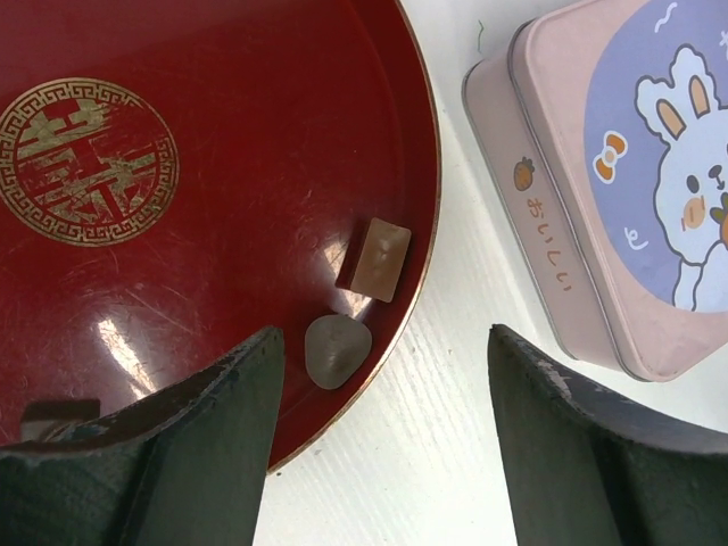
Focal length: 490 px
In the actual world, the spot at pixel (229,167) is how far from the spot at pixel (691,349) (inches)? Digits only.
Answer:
9.4
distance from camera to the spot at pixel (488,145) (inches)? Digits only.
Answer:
9.9
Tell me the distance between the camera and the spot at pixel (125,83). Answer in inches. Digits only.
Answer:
8.5
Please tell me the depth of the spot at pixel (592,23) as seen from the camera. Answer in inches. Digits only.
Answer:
8.3
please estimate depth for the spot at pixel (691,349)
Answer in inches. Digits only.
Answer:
9.1
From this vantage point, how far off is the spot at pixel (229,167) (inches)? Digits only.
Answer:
9.0
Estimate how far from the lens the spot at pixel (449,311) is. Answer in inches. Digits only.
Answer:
10.3
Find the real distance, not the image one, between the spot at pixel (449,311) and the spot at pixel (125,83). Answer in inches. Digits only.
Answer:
7.3
